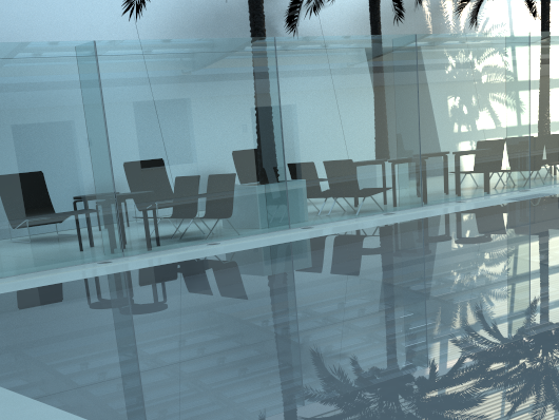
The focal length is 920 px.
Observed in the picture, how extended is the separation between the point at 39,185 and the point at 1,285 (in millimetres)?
1466

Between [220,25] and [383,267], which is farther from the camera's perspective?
[220,25]

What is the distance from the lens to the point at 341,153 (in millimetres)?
14667

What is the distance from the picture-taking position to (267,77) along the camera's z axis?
13781 mm

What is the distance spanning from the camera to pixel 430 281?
8.35 m

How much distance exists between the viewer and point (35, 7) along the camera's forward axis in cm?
1898

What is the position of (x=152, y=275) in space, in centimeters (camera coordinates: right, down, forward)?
(-143, 73, 1049)

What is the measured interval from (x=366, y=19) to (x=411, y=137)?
30.6ft

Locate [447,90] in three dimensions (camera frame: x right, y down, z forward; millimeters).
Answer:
(2746, -1876, 16113)

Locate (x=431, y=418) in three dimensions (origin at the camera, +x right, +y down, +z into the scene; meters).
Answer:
(0.73, 0.97, 4.28)

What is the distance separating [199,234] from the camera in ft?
42.8

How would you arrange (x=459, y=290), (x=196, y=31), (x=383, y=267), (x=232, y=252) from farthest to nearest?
1. (x=196, y=31)
2. (x=232, y=252)
3. (x=383, y=267)
4. (x=459, y=290)

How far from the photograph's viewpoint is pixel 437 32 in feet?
84.6

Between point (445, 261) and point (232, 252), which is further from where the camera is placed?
point (232, 252)

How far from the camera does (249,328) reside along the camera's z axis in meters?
6.89

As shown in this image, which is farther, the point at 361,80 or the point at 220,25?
the point at 220,25

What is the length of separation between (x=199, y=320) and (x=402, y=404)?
315 centimetres

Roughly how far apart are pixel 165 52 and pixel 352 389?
8.57m

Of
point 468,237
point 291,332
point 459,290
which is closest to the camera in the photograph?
point 291,332

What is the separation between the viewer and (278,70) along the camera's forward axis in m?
13.9

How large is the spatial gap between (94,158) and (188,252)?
1.66 meters

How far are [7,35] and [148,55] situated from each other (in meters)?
6.96

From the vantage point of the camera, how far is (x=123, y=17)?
20.1 meters
